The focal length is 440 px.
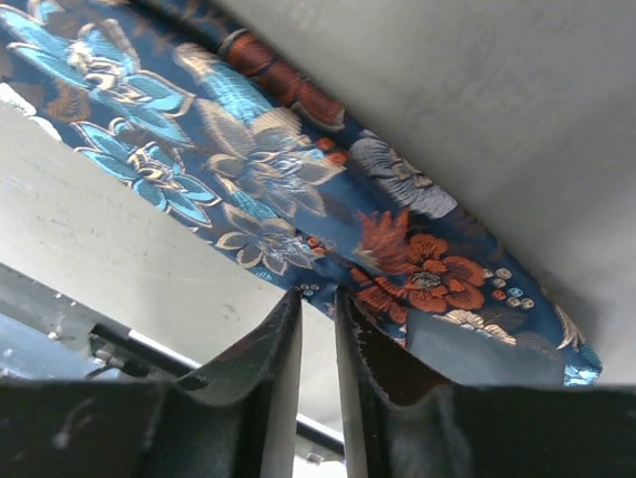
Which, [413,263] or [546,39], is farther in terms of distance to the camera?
[413,263]

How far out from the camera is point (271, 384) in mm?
73

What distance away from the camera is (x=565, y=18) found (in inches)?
2.51

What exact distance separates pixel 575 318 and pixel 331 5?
101 mm

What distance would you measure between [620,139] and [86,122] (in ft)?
0.40

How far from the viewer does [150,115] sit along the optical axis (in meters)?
0.10

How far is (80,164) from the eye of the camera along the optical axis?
0.14 meters

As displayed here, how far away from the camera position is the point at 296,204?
0.11m

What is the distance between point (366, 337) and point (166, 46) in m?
0.07

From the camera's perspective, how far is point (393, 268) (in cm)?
11.3

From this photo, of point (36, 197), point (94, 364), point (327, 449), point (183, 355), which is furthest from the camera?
point (94, 364)

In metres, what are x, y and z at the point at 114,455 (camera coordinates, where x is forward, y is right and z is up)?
(0.031, -0.014, -0.015)

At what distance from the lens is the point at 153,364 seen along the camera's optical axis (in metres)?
0.30

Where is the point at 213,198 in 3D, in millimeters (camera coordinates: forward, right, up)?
(120, -28, 11)

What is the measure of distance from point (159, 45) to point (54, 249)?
0.540 ft

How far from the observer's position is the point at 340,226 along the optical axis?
10.5 centimetres

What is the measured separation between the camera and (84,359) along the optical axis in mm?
360

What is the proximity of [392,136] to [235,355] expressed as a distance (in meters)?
0.06

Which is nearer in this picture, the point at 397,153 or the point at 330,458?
the point at 397,153

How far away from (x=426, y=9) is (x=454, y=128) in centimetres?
2.4

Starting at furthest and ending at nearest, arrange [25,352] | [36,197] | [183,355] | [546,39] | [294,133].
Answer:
1. [25,352]
2. [183,355]
3. [36,197]
4. [294,133]
5. [546,39]

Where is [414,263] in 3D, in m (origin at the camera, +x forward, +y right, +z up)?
(0.110, 0.024, -0.006)

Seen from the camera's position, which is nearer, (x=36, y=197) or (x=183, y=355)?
(x=36, y=197)
